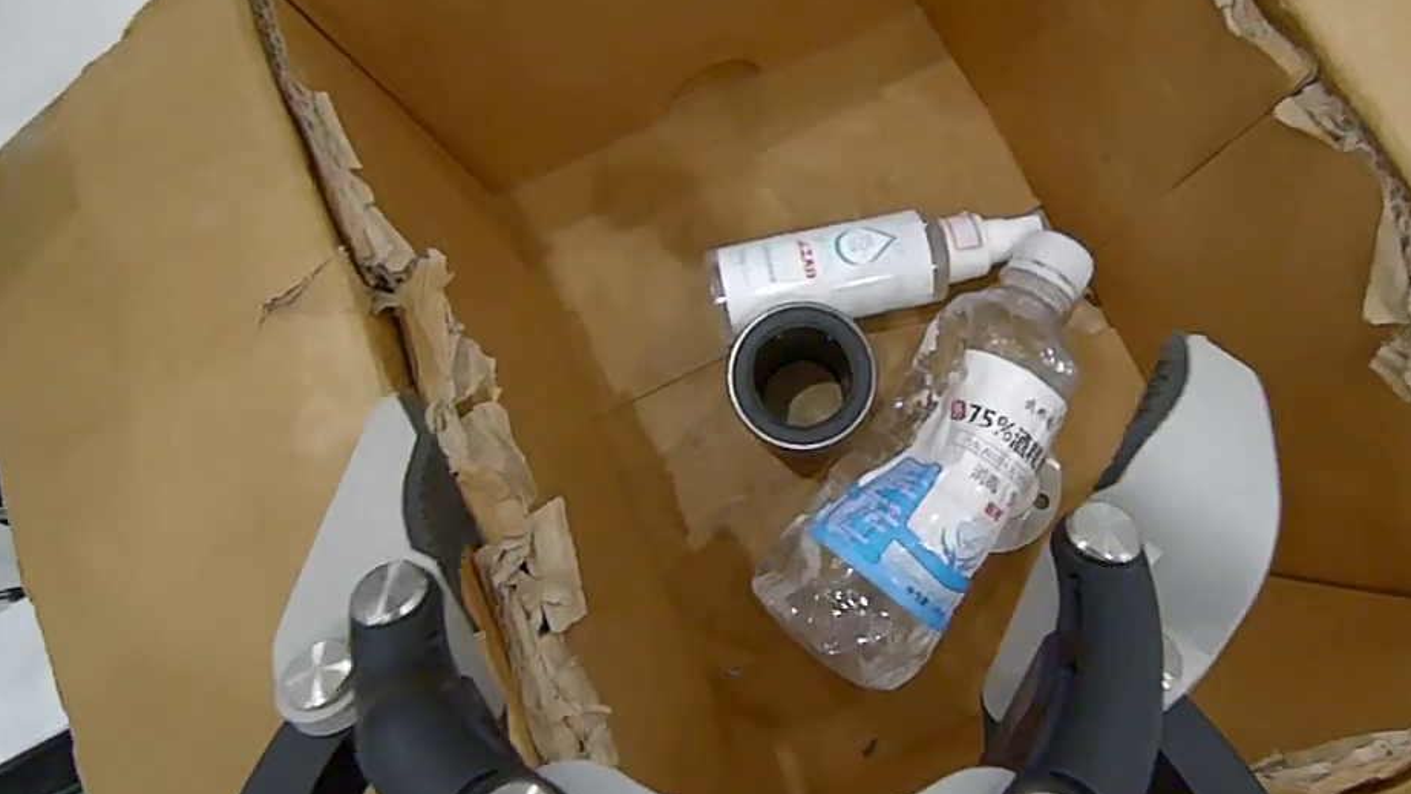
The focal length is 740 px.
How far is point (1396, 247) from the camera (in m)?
0.165
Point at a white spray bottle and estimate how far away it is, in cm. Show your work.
Location: (831, 261)
Endpoints: (713, 297), (1024, 238)
Apparent size = √((1024 − 713)² + (297 − 238)²) = 317 px
Actual size ≈ 12.8 cm
Depth = focal length × actual size ÷ apparent size = 740 × 12.8 ÷ 317 = 29.9 cm
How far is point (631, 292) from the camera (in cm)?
32.7
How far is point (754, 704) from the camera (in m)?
0.291
